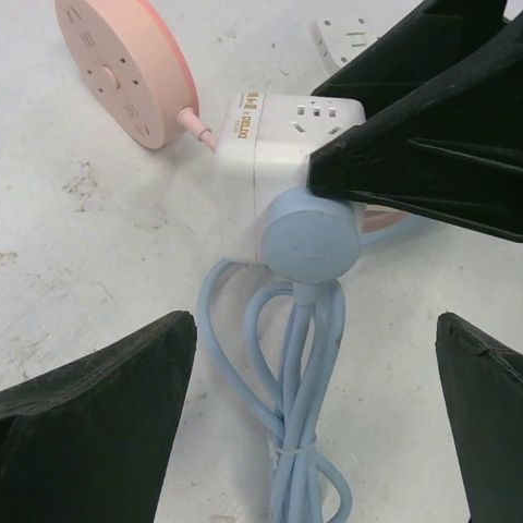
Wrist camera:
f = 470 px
[request] Turn the photo upside down with a half-turn. Is the pink round disc then to the right or left of the white adapter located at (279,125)?
[reply] right
[request] Suppose a robot labels objects in order along a horizontal pass, and the white adapter gets a later label than the pink round disc. Did it start at the right or left?
[reply] left
[request] In a top-to-bottom list of what's in the photo, would the pink round disc be placed ahead of the white adapter?
[reply] yes
[request] If a waterline drawn on the image rose steadily from its bottom edge, which of the pink round disc or the white adapter would it reach first?
[reply] the white adapter
